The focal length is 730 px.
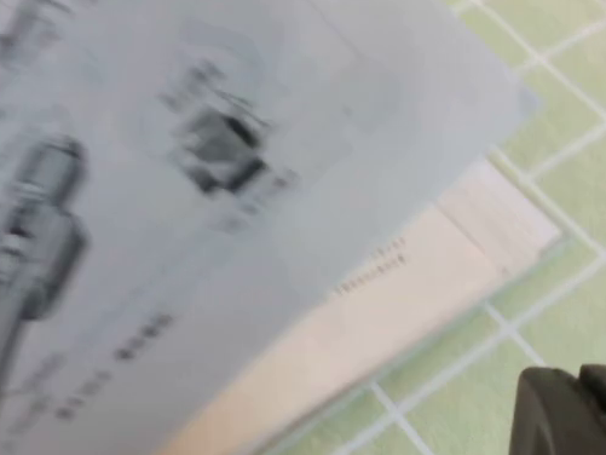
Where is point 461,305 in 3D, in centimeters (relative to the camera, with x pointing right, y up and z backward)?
(5.9, -2.9, -27.3)

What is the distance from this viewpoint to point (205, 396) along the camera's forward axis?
210mm

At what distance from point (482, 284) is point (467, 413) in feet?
0.17

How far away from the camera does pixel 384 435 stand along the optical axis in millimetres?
243

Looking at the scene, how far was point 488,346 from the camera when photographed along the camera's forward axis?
0.873 ft

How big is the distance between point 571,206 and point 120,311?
0.19 meters

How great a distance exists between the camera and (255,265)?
0.24 meters

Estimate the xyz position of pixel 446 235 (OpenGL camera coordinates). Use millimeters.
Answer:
(57, -3, -289)

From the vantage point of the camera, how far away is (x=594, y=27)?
0.37 metres

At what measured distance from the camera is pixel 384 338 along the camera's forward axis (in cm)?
26.0

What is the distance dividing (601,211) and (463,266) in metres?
0.07

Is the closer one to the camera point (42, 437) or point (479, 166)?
point (42, 437)

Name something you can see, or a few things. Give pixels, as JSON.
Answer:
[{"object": "lifted page", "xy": [208, 168]}]

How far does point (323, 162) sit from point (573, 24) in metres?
0.18

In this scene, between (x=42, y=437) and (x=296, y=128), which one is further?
(x=296, y=128)

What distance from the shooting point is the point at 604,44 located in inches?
14.34

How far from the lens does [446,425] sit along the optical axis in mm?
249
